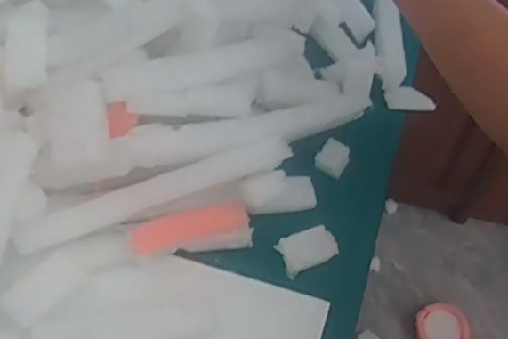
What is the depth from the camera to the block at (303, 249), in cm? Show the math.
Opposite edges: (283, 262), (334, 237)
Physical size across the view ≈ 4.6 cm
Apparent size = √((334 - 283)² + (262 - 237)²) = 57 px
Focal length ≈ 590 px
Depth = focal length · physical size / apparent size = 590 · 4.6 / 57 = 47.6 cm
